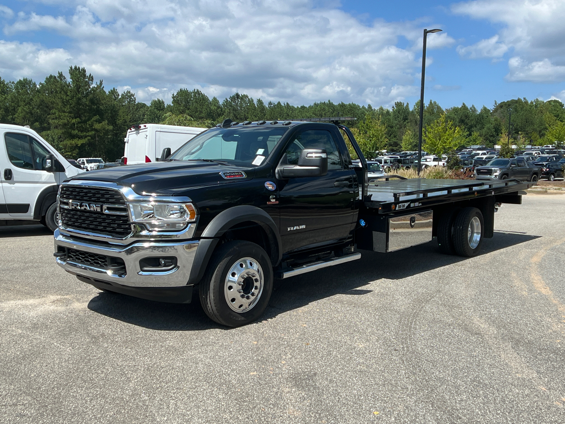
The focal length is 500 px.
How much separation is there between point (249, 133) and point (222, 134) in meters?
0.44

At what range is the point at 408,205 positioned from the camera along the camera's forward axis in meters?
6.79

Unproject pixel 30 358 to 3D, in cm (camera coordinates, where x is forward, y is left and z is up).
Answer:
(400, 202, -117)

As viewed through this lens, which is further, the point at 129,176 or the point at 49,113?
the point at 49,113

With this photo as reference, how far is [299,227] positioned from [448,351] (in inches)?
79.0

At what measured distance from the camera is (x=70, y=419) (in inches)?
121

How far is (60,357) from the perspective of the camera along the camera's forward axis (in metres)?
4.02

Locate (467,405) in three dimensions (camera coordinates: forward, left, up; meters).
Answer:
(3.30, -1.23, -1.28)

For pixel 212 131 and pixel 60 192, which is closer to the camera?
pixel 60 192

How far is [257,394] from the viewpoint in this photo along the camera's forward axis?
3422mm

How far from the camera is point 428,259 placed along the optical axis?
813 centimetres

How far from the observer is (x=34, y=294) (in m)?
5.79

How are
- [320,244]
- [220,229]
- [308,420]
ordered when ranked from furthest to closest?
[320,244] → [220,229] → [308,420]

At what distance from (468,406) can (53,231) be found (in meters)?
9.40

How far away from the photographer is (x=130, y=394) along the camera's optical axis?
3.41 m

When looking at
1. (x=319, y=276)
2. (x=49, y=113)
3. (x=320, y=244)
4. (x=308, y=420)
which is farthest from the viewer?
(x=49, y=113)

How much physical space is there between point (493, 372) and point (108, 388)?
2.84m

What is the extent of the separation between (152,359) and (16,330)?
158cm

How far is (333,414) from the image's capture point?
316 centimetres

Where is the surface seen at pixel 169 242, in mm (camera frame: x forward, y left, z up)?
(4266, 966, -264)

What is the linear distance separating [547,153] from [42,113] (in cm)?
7055

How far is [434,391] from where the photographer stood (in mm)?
3480
